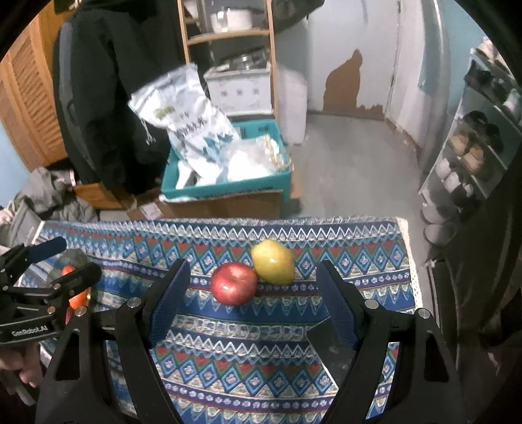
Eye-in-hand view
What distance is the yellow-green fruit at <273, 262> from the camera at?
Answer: 29.6 cm.
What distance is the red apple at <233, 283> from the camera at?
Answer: 27.7 cm.
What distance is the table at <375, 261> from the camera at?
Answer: 31.2 cm.
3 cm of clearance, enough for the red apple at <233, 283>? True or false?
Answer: False.
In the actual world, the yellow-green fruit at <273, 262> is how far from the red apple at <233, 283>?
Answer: 6.7 cm.
